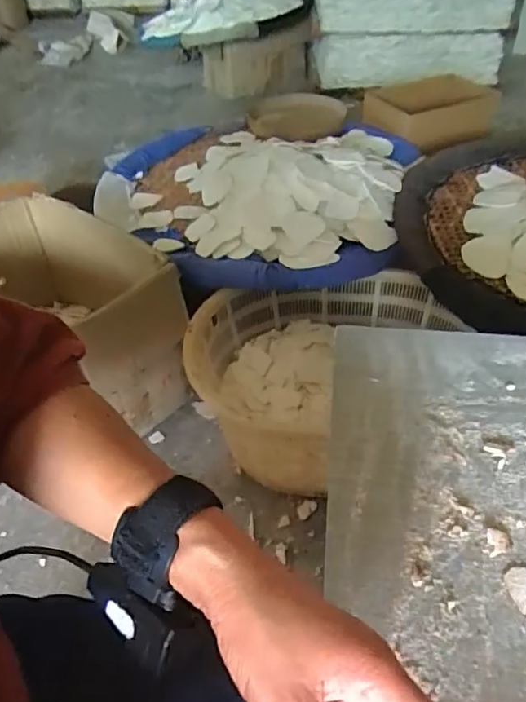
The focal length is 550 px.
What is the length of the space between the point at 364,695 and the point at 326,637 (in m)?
0.028

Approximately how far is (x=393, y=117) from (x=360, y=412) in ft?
5.081

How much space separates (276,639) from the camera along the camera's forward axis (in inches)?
9.51

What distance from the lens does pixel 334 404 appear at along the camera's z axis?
0.503m

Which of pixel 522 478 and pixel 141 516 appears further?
pixel 522 478

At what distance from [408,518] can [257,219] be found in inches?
36.29

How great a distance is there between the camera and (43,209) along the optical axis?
1.322 metres

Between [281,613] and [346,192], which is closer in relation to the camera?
[281,613]

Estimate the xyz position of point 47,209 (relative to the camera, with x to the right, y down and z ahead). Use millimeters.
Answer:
(-514, -340, 1321)

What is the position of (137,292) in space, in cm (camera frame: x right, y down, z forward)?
(-25.8, -12.1, 113.0)

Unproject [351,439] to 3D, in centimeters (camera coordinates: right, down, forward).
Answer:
(7.6, 7.6, 46.9)

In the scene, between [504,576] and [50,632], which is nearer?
[504,576]

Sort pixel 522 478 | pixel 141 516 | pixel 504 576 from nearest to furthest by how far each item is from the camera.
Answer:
pixel 141 516 → pixel 504 576 → pixel 522 478

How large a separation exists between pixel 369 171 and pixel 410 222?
172mm

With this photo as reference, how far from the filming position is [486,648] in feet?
1.160

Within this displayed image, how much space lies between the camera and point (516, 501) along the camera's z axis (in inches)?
16.71

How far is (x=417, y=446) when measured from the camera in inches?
18.33

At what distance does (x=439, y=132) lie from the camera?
1.763 meters

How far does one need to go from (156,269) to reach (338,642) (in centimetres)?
95.2

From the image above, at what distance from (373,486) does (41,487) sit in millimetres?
250

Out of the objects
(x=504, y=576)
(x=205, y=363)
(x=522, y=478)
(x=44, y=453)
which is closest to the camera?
(x=44, y=453)

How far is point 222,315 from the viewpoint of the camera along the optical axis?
115.4 cm

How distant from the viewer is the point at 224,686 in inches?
16.57
